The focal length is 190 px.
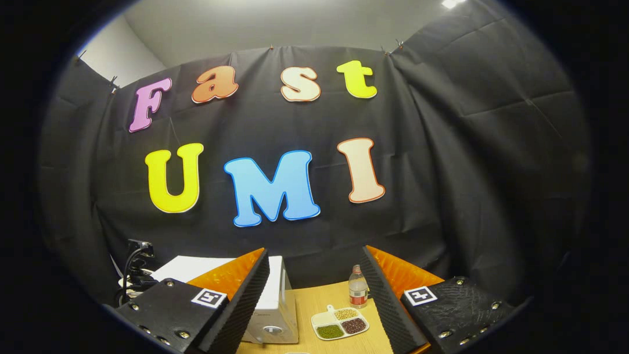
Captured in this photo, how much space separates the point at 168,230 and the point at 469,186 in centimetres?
123.2

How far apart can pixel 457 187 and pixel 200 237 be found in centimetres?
105.3

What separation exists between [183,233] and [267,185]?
0.446m

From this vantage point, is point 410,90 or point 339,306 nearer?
point 339,306

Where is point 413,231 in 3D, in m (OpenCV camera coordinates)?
(0.441, 0.274, 0.705)

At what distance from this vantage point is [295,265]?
67.4 centimetres

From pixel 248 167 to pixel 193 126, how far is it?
0.321 meters

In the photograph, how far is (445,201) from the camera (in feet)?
2.035

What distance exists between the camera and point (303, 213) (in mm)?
706

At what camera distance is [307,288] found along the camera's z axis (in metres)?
0.630

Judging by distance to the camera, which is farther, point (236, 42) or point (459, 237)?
point (236, 42)

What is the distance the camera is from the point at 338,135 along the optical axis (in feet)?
2.469

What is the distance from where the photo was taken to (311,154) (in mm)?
730

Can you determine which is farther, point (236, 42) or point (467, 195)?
point (236, 42)

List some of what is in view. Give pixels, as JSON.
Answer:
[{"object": "divided food tray", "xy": [340, 323]}]

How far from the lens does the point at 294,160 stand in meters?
0.711

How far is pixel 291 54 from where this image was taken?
2.410ft

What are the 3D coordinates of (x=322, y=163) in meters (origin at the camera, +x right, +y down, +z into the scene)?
(0.030, -0.063, 0.736)
